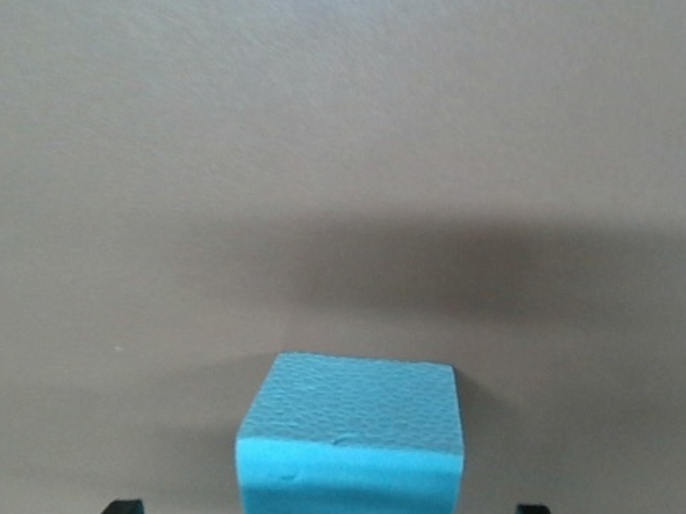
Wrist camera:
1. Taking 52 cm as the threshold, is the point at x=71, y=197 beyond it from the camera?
no
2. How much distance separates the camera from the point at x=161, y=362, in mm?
roughly 229 mm
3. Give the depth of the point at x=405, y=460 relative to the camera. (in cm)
roughly 16.6 cm
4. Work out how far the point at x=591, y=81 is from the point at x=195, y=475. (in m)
roughly 0.196 m
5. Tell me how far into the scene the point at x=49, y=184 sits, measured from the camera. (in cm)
roughly 21.9 cm
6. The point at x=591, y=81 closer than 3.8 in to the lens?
no
